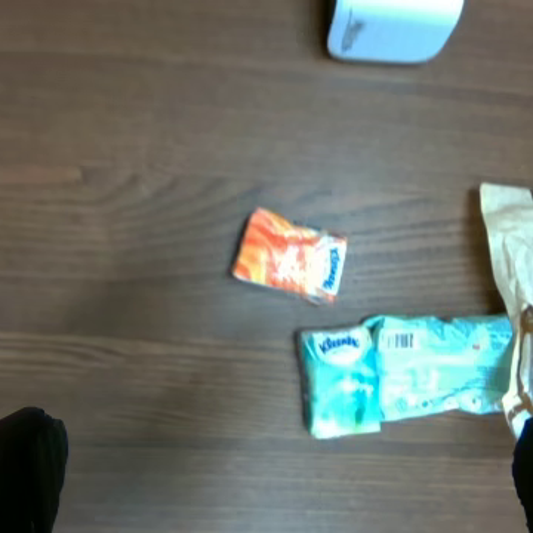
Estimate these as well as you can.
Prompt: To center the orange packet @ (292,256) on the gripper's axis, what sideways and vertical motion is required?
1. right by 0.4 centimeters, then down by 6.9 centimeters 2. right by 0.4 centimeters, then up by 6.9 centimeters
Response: 1

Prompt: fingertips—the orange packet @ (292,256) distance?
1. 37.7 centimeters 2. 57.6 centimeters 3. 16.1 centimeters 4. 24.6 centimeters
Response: 4

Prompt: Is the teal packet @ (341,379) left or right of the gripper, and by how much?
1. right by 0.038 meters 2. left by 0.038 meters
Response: 1

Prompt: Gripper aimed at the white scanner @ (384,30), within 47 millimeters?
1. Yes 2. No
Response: 2

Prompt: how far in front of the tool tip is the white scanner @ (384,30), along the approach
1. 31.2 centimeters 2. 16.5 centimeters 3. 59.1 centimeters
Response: 1

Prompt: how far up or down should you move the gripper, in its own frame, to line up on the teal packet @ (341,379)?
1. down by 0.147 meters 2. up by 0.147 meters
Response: 1

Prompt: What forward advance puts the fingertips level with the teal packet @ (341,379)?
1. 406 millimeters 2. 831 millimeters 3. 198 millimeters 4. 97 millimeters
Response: 3

